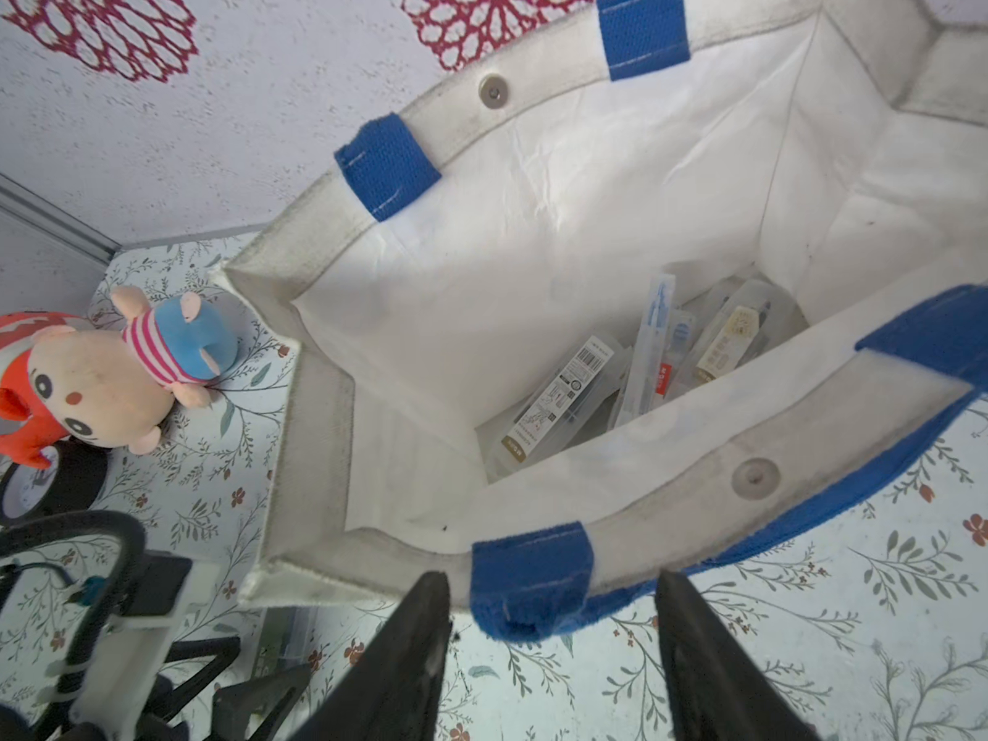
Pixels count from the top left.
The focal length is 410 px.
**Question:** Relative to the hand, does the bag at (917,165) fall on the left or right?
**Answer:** right

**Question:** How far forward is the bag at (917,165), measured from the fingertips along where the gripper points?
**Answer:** approx. 0.122 meters

